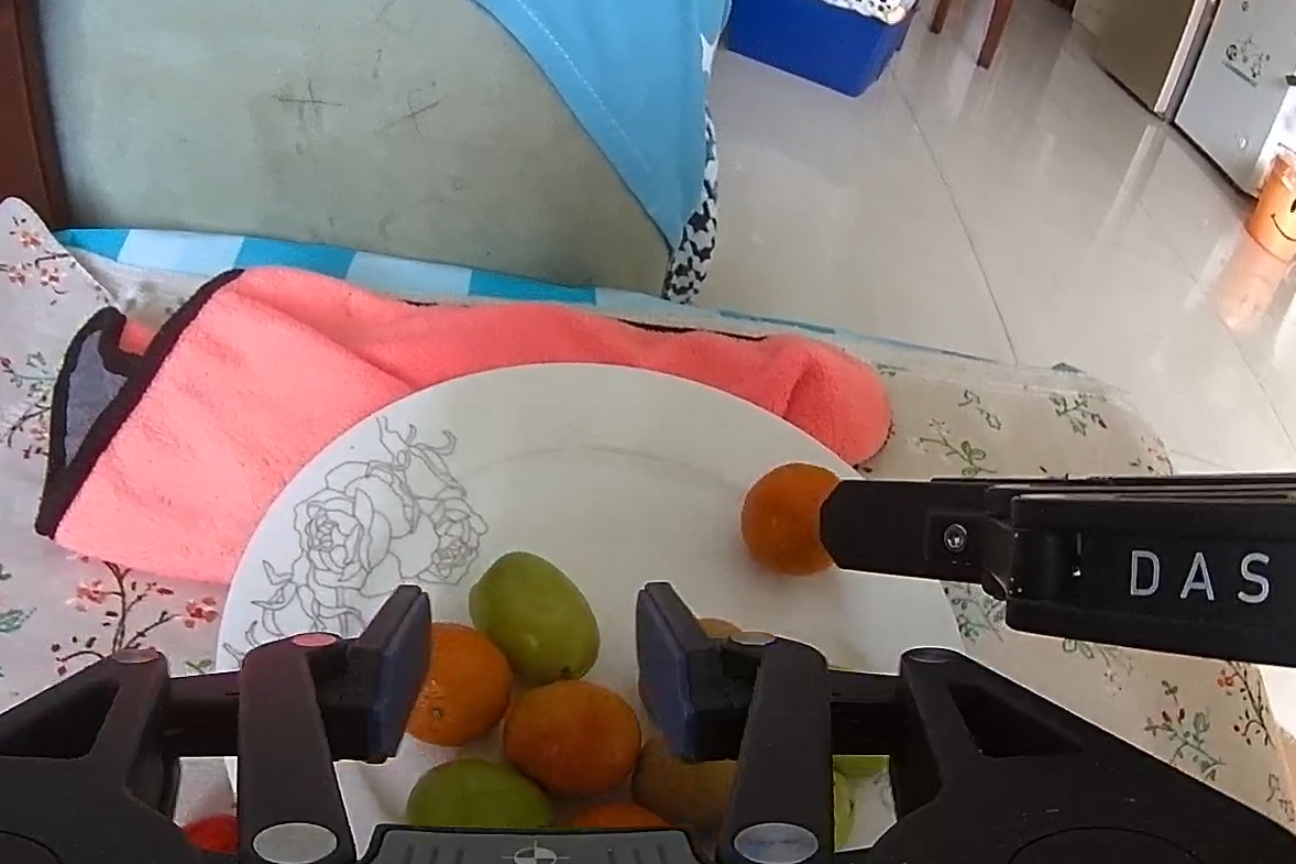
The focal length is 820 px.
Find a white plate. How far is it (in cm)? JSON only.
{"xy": [538, 461], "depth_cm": 25.3}
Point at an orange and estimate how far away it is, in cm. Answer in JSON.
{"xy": [571, 739], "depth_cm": 17.1}
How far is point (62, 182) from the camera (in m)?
0.37
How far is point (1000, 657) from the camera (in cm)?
23.2
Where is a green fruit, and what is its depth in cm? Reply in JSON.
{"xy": [535, 618], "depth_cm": 19.2}
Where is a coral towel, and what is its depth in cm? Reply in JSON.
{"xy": [340, 395], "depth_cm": 25.5}
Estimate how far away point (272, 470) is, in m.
0.24
